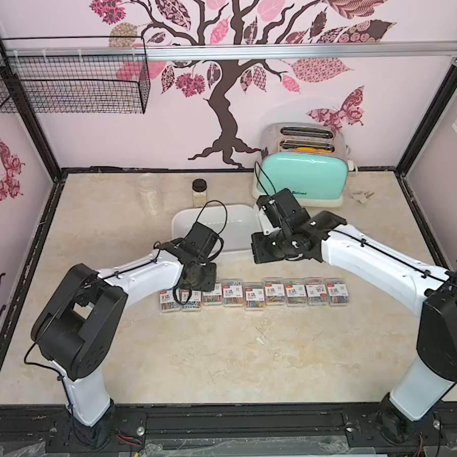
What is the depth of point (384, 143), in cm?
120.6
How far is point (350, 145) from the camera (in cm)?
119.6
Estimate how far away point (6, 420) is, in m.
0.78
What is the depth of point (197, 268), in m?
0.73
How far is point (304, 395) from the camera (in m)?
0.80
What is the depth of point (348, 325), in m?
0.90
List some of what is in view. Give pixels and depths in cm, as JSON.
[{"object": "paper clip box", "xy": [296, 288], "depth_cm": 93.5}, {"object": "paper clip box", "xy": [232, 289], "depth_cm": 93.3}, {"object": "paper clip box", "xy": [338, 294], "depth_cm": 92.5}, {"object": "paper clip box side-left", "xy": [254, 294], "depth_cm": 92.1}, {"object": "paper clip box", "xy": [213, 297], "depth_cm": 93.0}, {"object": "paper clip box", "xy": [274, 287], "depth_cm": 93.6}]
